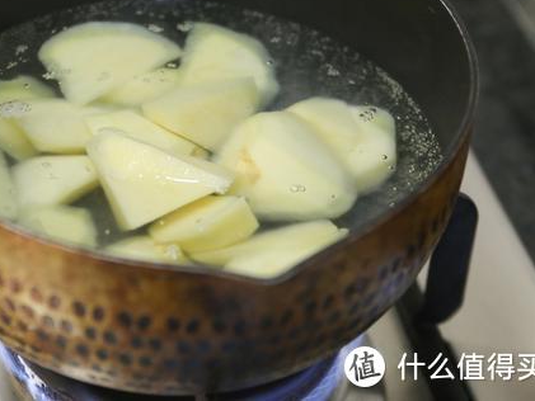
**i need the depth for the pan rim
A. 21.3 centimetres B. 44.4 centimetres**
B

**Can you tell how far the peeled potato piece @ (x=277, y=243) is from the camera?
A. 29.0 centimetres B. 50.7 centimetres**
B

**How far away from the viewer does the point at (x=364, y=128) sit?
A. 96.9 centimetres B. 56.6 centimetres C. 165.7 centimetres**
B

